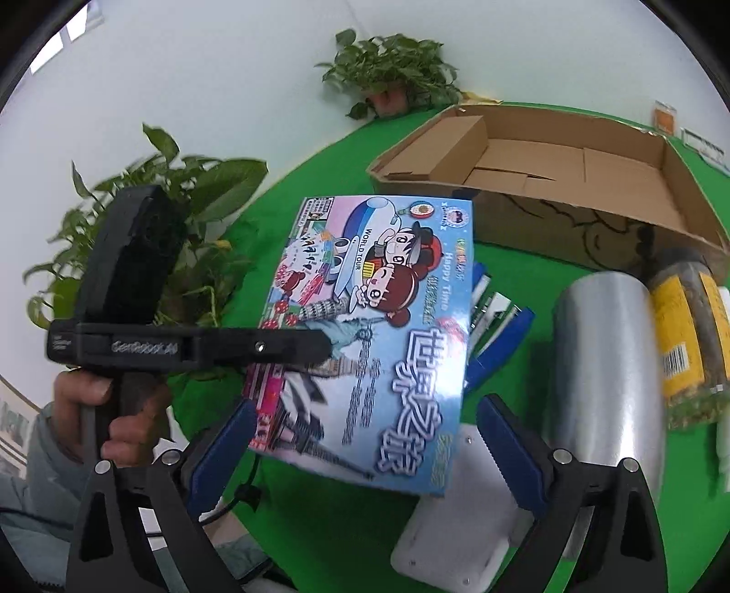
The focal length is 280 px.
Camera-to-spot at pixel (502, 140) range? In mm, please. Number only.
495
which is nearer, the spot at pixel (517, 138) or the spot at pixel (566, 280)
spot at pixel (566, 280)
